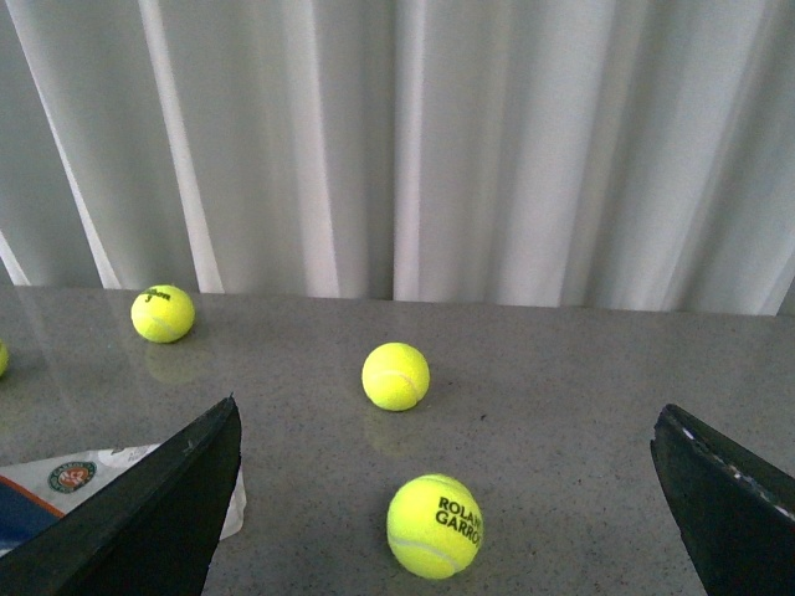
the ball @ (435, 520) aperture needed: 7 cm
